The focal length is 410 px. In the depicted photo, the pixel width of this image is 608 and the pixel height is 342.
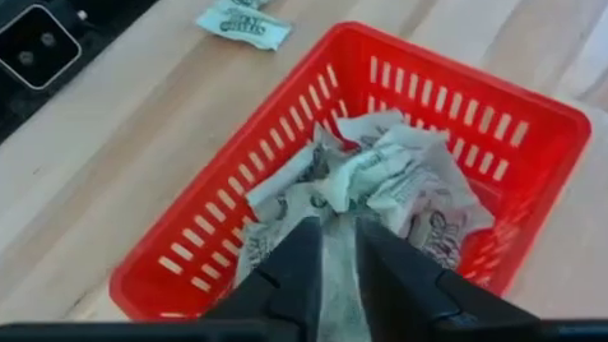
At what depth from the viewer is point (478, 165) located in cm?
19.4

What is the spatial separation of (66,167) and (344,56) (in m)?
0.184

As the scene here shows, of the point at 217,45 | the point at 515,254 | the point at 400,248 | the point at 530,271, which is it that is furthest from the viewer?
the point at 217,45

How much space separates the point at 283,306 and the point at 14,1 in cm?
29.2

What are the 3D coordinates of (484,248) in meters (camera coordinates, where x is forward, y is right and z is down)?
(0.176, 0.077, 0.033)

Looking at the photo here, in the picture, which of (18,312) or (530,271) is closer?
(530,271)

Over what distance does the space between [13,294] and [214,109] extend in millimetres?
149

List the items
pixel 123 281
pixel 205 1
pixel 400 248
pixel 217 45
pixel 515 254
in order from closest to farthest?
pixel 400 248 < pixel 515 254 < pixel 123 281 < pixel 217 45 < pixel 205 1

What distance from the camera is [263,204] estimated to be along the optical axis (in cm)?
18.8

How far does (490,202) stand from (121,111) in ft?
0.742

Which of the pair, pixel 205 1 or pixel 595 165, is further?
pixel 205 1

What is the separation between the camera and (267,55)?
0.883 feet

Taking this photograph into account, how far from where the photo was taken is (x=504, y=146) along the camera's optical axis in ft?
0.582

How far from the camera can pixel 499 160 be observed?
184 millimetres

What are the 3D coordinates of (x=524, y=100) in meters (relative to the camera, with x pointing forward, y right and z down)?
(0.158, 0.085, -0.027)

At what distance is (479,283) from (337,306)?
5.0 centimetres

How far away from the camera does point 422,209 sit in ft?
0.594

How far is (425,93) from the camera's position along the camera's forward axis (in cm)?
18.8

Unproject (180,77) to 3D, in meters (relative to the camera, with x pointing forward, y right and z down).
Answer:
(0.275, -0.082, -0.062)

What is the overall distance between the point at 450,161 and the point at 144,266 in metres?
0.133

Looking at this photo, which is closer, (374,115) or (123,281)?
(123,281)

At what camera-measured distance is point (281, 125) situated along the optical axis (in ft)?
0.610

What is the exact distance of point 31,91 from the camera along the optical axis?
27.4 cm
